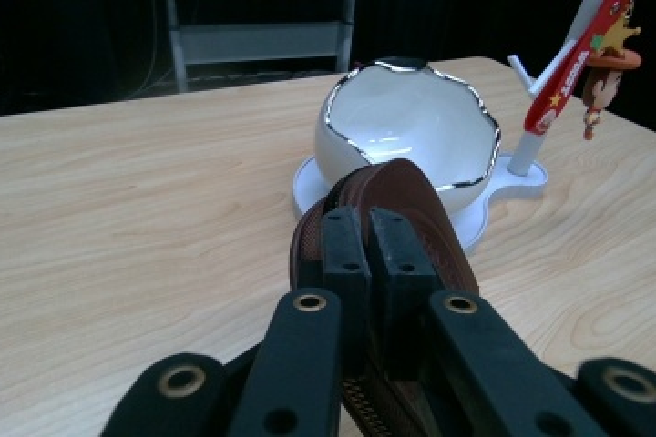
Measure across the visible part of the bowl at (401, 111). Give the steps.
Real size ≈ 12.9 cm
Opposite edges: (321, 112), (499, 151)
Size in the image = √((499 - 321)² + (151 - 112)²) = 182 px
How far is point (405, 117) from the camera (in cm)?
34.1
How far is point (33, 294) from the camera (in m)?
0.25
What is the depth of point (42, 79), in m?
1.62
